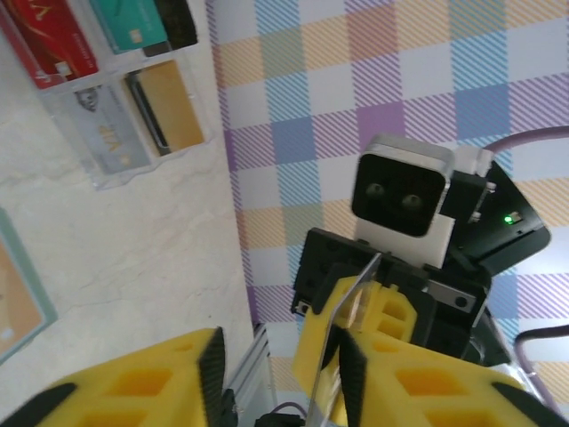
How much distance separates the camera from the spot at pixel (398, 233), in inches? 7.8 in from the camera.
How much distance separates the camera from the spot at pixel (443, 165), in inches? 6.1 in from the camera.
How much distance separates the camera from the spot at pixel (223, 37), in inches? 28.6 in from the camera.
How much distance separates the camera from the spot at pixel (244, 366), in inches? 26.3 in from the camera.
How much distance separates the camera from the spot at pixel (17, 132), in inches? 11.1 in from the camera.
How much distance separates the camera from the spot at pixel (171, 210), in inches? 19.1 in from the camera.
